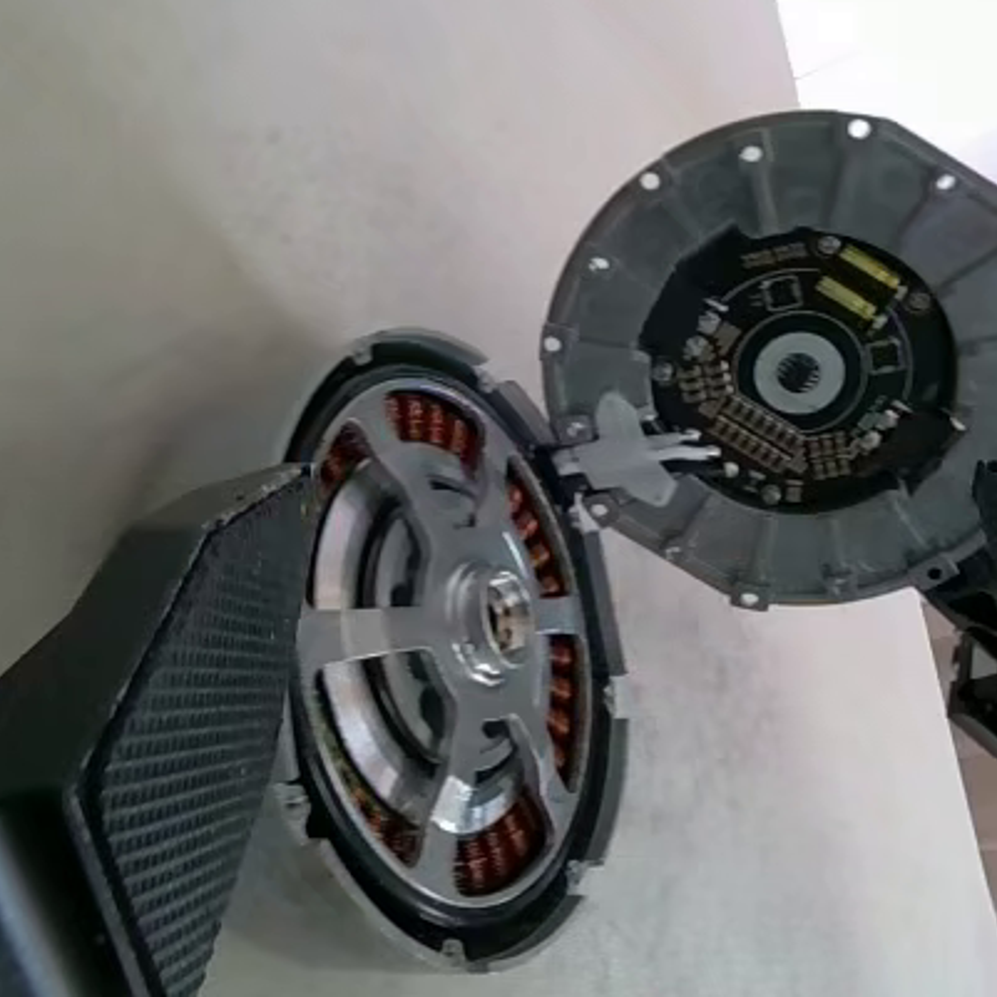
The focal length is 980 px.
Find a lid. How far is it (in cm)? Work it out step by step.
Pixel: (814, 302)
Edges: (686, 570), (938, 150)
Size in the image = sqrt((938 - 686)**2 + (570 - 150)**2) = 490 px
Real size ~ 7.9 cm
Depth = focal length * real size / size in the image = 980 * 7.9 / 490 = 15.8 cm
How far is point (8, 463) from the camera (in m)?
0.118
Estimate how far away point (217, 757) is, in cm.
7.8
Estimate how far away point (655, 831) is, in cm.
23.5
